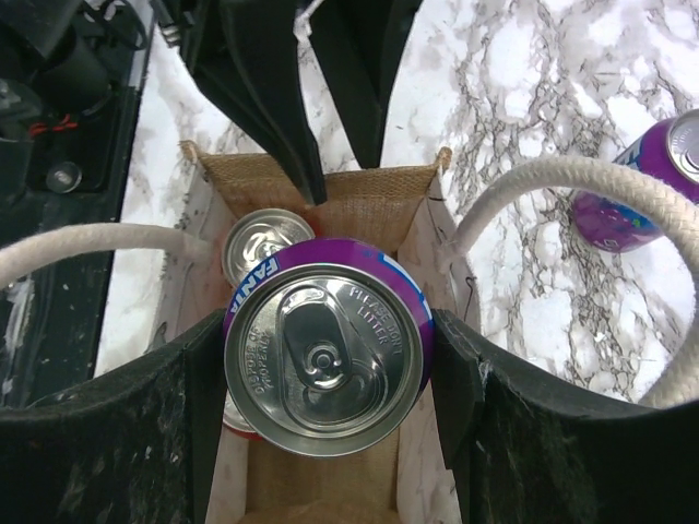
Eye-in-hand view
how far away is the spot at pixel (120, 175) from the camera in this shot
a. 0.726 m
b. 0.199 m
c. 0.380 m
c
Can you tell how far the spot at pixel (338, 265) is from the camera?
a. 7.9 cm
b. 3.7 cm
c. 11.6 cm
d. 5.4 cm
c
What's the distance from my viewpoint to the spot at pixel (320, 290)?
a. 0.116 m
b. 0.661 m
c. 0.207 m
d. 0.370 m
a
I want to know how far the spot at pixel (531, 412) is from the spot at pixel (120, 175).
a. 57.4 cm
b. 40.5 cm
b
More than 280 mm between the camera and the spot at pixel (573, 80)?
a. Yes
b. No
a
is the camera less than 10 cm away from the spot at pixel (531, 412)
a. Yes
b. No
a
